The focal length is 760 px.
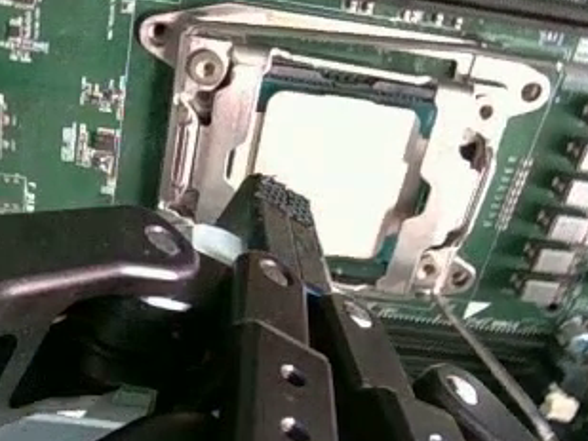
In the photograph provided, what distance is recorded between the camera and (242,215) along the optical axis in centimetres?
15.2

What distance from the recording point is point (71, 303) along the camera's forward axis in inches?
3.84

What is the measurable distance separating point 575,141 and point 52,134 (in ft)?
0.446

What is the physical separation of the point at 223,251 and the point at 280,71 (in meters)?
0.068

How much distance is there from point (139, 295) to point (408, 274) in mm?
114

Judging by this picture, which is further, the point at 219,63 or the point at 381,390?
the point at 219,63

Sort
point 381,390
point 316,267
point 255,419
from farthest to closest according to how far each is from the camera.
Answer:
point 316,267, point 381,390, point 255,419

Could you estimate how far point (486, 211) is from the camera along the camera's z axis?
216mm

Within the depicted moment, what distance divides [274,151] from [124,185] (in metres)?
0.042

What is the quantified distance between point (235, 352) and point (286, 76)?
10.5 cm

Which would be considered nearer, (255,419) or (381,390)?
(255,419)

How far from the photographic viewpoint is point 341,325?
12.2cm

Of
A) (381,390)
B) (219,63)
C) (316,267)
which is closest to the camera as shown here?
(381,390)

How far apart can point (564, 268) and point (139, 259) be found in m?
0.150

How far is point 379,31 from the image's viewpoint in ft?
0.618

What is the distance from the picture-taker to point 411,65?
0.193 metres

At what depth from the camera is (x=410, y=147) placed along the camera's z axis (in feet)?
0.637

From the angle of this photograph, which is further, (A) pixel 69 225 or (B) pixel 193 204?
(B) pixel 193 204

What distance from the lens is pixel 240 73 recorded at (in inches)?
7.16

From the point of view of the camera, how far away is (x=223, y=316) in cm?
11.2

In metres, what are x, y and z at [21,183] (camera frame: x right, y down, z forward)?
(-0.073, -0.010, 0.196)

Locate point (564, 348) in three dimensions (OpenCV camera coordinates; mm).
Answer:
(80, 39, 235)

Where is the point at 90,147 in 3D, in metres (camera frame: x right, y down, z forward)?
(-0.053, -0.019, 0.194)
